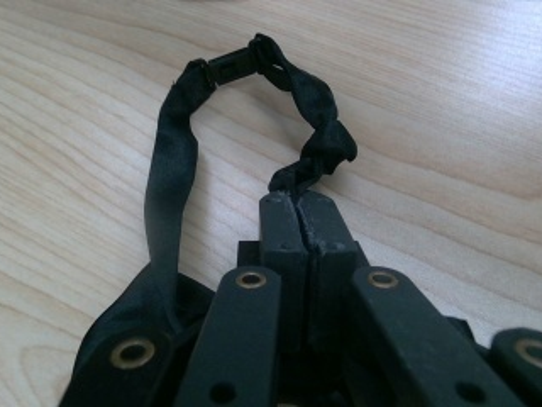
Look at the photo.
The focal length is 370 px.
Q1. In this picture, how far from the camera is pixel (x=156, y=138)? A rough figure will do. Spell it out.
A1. One hundred thirty-five millimetres

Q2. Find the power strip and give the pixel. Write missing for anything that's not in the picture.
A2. missing

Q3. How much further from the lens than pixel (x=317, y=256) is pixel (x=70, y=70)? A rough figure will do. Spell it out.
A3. Seventy-six millimetres

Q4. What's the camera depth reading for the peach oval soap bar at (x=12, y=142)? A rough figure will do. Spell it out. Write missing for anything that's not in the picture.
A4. missing

